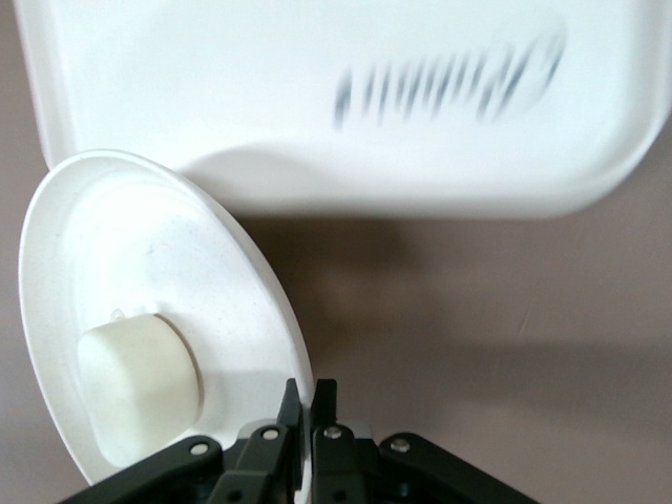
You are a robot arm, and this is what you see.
Q1. From this vantage point, how far off is point (120, 377) in mm?
A1. 174 mm

Q2. Please report the distance between the lens and point (252, 197). In mm, please.
A2. 200 mm

Q3. Tell me the distance from the viewpoint to point (149, 154). In mm, please.
A3. 222 mm

